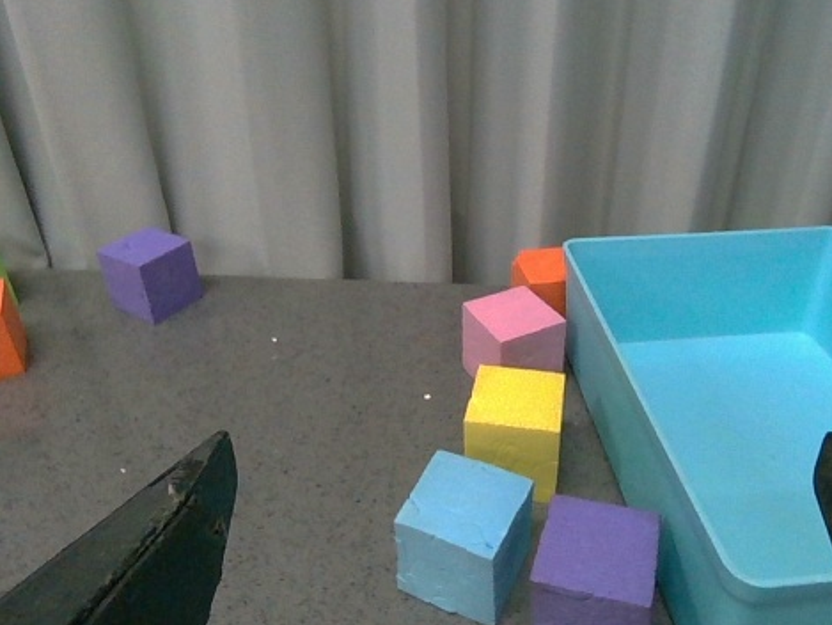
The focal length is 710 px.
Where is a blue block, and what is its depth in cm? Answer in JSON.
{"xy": [462, 528], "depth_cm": 37.1}
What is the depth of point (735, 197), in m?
0.708
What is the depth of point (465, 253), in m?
0.747
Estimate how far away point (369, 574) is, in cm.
41.5
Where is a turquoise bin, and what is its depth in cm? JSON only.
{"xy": [722, 350], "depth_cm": 60.0}
